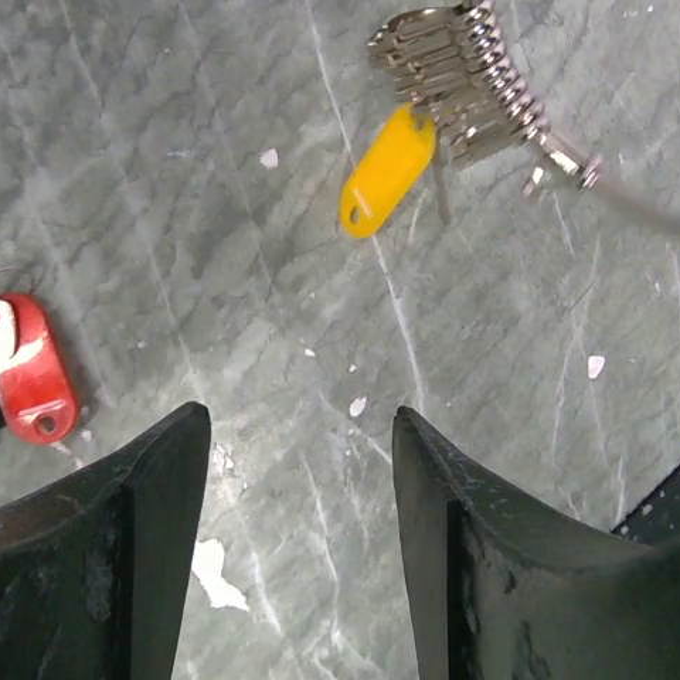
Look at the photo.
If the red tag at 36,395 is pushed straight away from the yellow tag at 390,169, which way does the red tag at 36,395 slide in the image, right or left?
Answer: left
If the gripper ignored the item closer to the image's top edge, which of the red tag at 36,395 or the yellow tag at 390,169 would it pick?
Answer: the red tag
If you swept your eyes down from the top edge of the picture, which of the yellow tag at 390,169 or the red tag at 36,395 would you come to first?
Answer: the yellow tag
